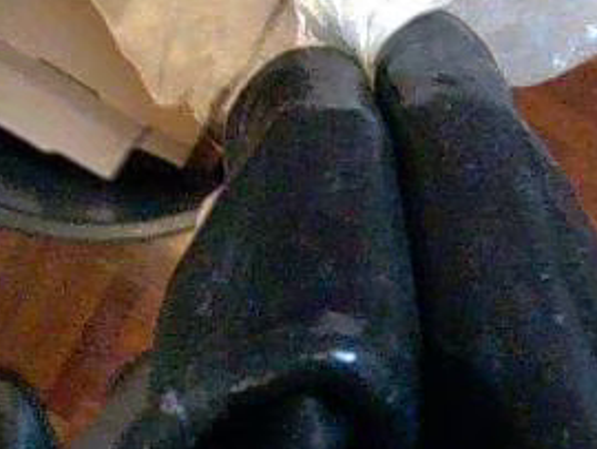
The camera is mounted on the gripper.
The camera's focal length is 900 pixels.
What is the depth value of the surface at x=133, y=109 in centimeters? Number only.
51.7
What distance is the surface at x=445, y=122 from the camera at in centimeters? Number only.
6.8
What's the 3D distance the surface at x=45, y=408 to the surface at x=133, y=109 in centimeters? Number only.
28.7
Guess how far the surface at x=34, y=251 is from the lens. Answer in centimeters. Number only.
67.8
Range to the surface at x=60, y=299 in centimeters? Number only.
68.2
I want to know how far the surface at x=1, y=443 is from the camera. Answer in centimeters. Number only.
63.1
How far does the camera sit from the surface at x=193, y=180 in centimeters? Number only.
48.0
